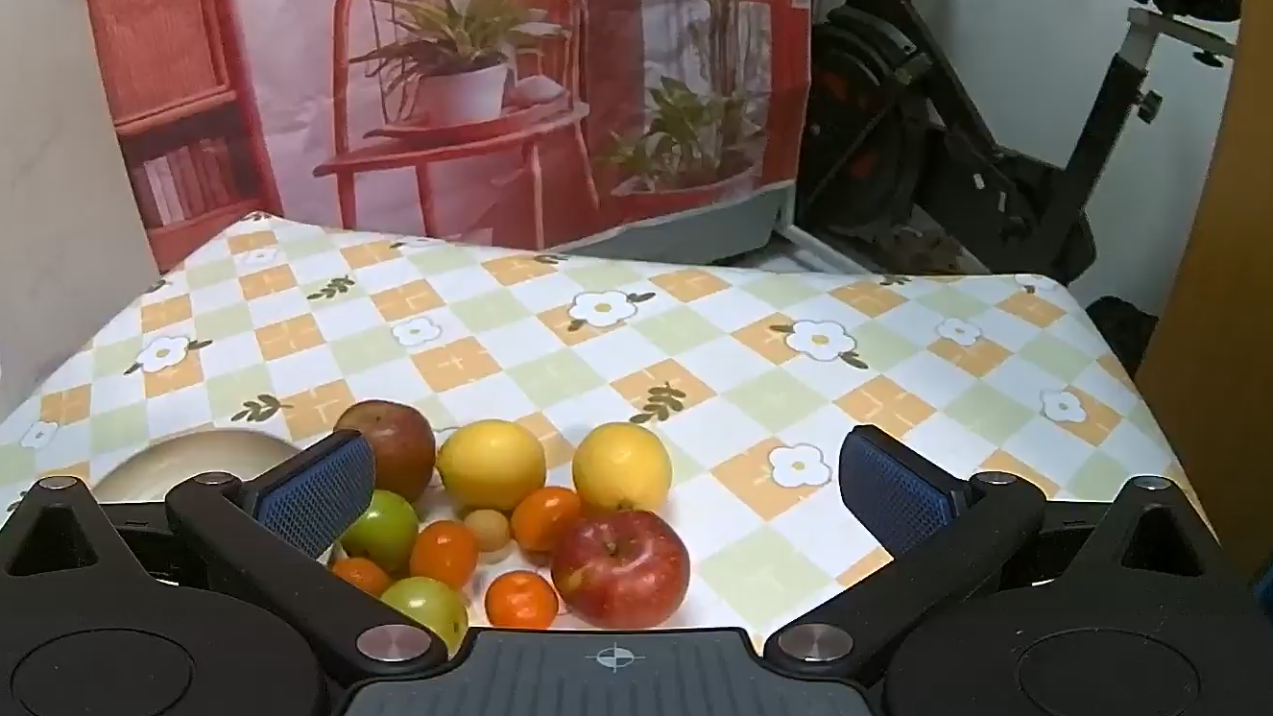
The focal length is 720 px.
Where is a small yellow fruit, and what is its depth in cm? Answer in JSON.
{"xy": [620, 466], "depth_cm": 38.0}
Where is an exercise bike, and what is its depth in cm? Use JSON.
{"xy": [898, 137], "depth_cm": 136.3}
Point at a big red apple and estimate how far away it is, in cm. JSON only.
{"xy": [620, 570], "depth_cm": 31.3}
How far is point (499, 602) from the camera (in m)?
0.327
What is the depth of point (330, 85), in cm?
96.4
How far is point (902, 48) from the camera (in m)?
1.285
